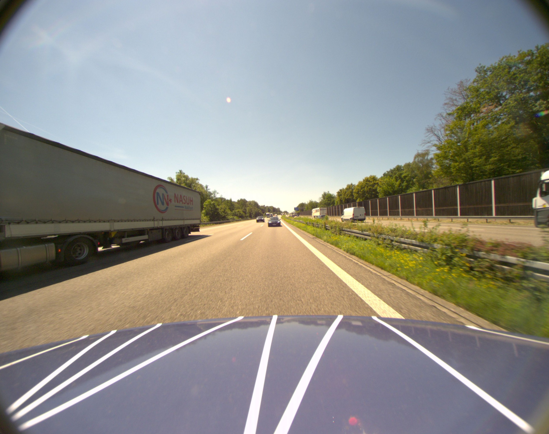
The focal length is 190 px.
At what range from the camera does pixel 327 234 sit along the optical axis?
13.5 m

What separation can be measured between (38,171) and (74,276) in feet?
10.9

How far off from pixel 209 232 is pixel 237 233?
452 centimetres

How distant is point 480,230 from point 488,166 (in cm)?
1328

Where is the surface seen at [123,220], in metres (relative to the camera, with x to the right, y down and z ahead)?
(-7.01, 0.08, 8.89)

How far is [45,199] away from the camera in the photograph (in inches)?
232

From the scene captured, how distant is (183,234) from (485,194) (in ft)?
106

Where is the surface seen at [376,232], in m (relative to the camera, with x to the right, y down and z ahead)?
(4.20, 0.57, 8.02)

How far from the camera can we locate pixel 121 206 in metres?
8.78

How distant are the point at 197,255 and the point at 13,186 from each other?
5.61 meters

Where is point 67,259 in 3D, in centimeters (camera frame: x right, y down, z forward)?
(-704, 136, 651)

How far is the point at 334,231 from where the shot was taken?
42.3ft

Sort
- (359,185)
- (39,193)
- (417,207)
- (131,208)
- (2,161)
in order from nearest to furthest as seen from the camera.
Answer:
(2,161)
(39,193)
(131,208)
(417,207)
(359,185)

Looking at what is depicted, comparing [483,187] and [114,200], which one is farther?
[483,187]

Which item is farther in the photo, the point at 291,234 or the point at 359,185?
the point at 359,185

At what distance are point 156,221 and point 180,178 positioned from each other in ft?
179

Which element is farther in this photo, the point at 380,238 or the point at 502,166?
the point at 502,166

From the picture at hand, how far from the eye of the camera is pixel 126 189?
921 cm

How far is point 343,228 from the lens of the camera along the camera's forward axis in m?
11.5

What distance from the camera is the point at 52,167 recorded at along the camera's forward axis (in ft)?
20.1

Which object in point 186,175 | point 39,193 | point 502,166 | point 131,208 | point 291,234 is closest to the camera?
point 39,193

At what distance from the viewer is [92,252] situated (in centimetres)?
742

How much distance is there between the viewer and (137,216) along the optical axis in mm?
9819
